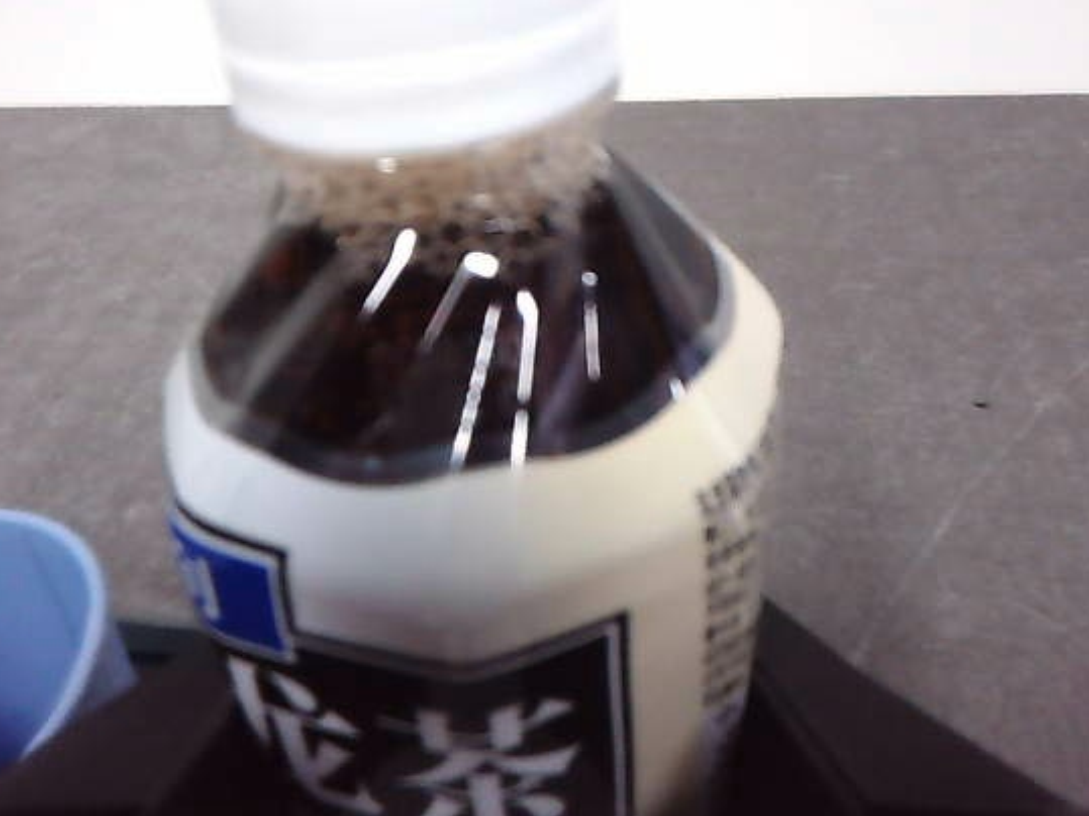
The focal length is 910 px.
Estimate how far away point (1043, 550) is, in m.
0.298
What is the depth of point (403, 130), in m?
0.071
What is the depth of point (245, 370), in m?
0.073
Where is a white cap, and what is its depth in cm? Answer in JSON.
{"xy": [407, 5], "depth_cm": 6.8}
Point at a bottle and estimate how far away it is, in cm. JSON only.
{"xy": [469, 413], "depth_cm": 6.9}
